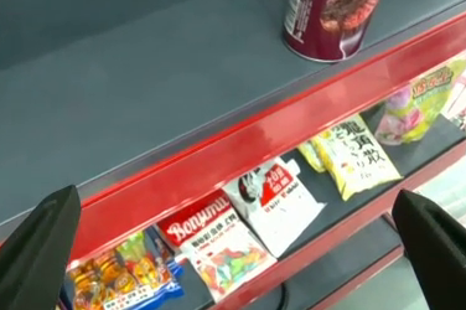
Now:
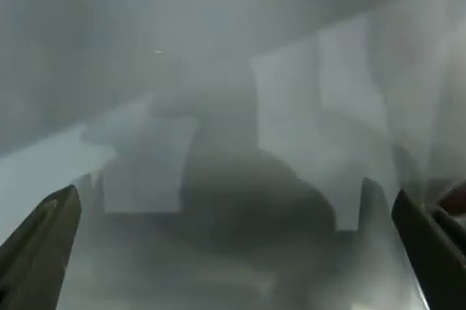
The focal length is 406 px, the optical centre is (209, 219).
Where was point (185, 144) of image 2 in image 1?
[188, 19]
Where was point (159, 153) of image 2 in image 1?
[178, 23]
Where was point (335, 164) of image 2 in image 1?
[253, 18]
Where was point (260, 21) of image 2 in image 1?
out of view
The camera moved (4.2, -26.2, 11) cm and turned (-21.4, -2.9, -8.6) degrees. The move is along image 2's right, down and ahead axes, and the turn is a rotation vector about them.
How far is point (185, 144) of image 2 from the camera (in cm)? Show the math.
Match in image 1: (188, 19)
Lens distortion: small
Corrected for the turn = (188, 19) rotated by (21.4, 2.9, 8.6) degrees = (259, -225)
Shift in y = -225 - 144 = -369 px
Pixels from centre = -225 - 219 = -444 px
Depth = (focal length * move down - pixels from centre * move ahead) / shift = (406 * (-26.2) - (-444) * 11) / (-369) = (-10637.2 - (-4884)) / (-369) = -5753.2 / (-369) = 15.6 cm
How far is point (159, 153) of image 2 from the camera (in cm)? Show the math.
Match in image 1: (178, 23)
Lens distortion: small
Corrected for the turn = (178, 23) rotated by (21.4, 2.9, 8.6) degrees = (245, -220)
Shift in y = -220 - 153 = -373 px
Pixels from centre = -220 - 219 = -439 px
Depth = (focal length * move down - pixels from centre * move ahead) / shift = (406 * (-26.2) - (-439) * 11) / (-373) = (-10637.2 - (-4829)) / (-373) = -5808.2 / (-373) = 15.6 cm
